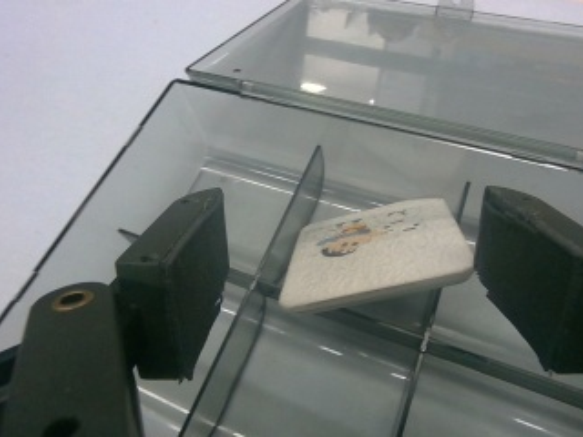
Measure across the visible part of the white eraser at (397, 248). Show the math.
Real span ≈ 5.6 cm
Opposite edges: (286, 272), (462, 235)
Span in the image = √((462 - 286)² + (272 - 235)²) = 180 px
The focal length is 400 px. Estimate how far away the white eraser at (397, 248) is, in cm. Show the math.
Distance = focal length · real span / span in the image = 400 · 5.6 / 180 = 12.4 cm
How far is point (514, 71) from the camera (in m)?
0.203
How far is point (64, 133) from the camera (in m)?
0.214
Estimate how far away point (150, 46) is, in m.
0.244
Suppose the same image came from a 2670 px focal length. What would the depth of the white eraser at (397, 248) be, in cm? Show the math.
Distance = focal length · real span / span in the image = 2670 · 5.6 / 180 = 83.1 cm
